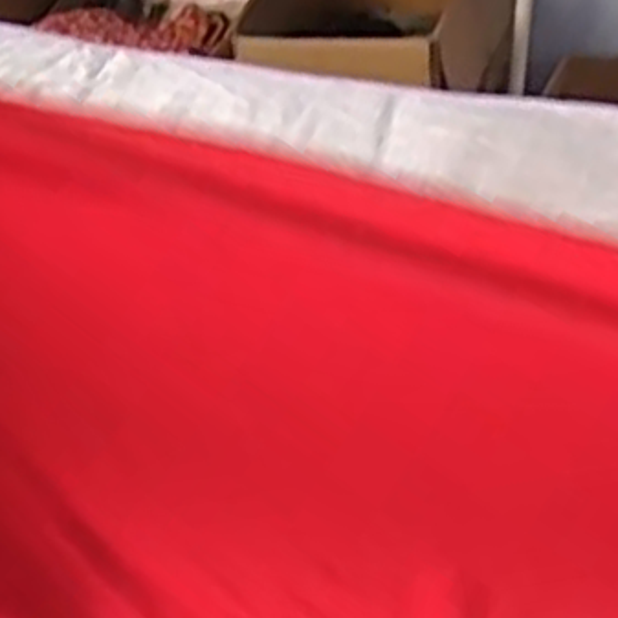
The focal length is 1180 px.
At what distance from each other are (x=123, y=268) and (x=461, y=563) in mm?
174

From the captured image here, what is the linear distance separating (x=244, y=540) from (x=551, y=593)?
0.11 m

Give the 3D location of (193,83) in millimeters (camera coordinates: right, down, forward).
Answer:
(-113, -222, 1139)

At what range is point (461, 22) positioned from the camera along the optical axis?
1541 mm

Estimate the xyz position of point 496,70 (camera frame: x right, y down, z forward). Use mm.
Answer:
(258, -331, 1643)

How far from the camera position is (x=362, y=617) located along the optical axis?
47.8 centimetres

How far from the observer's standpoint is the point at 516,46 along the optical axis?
1.61 m

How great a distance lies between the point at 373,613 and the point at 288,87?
29.85 inches

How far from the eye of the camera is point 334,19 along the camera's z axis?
176.4 cm

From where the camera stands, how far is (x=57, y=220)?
0.32 meters

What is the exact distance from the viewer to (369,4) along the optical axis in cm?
175.1

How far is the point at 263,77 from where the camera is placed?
1.18 meters

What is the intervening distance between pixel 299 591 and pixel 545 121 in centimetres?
70.6

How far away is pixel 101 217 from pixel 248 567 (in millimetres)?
182

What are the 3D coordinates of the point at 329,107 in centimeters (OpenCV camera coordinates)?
(1.9, -19.2, 111.3)

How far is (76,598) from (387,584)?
12.3 cm

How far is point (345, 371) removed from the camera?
13.48 inches

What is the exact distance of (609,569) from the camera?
42.3 centimetres
